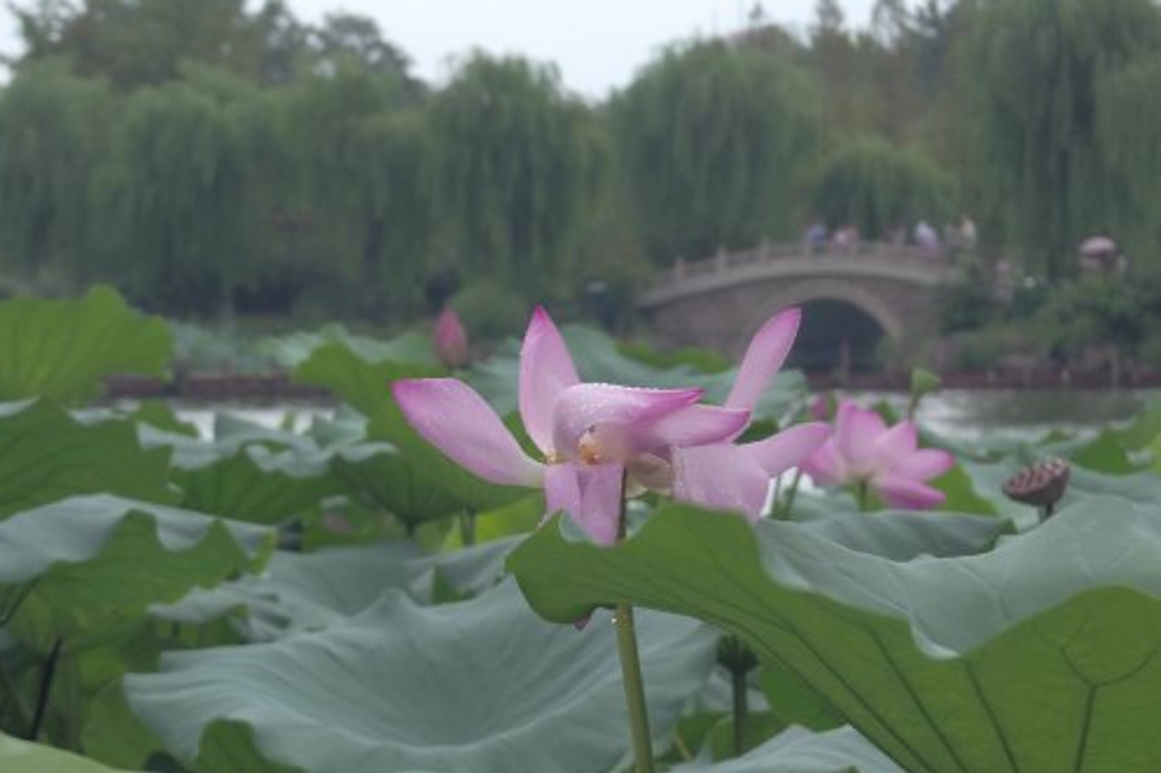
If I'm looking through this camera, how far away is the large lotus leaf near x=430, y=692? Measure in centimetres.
276.8 centimetres
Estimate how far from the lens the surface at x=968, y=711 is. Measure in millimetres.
2589 millimetres
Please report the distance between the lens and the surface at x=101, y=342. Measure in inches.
126.7 inches
